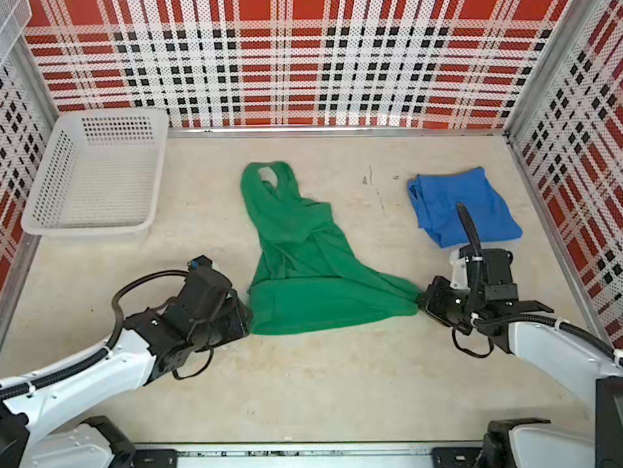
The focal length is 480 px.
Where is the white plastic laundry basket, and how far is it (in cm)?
(99, 173), 115.2 cm
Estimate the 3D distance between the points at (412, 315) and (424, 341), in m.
0.049
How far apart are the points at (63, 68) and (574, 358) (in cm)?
111.1
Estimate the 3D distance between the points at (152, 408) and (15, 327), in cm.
31.7
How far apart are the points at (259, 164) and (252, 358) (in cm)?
45.8
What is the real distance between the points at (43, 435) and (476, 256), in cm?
60.8
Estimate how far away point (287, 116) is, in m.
1.276
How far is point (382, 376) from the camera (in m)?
0.851
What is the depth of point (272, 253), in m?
0.991
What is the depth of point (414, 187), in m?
1.079
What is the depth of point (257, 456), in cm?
77.8
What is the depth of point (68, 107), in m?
1.215
